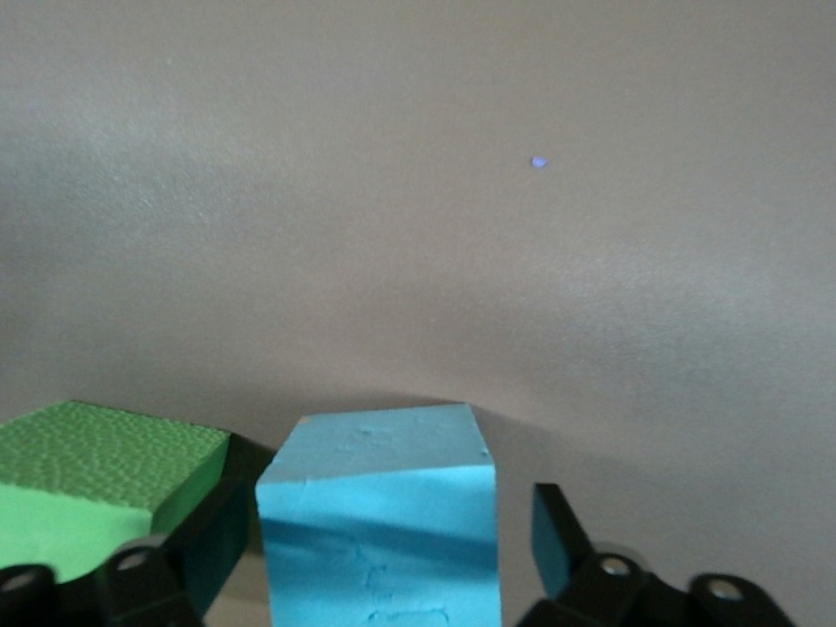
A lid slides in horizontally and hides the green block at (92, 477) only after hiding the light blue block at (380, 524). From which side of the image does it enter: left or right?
right
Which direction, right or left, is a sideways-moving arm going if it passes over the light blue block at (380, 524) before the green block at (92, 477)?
left
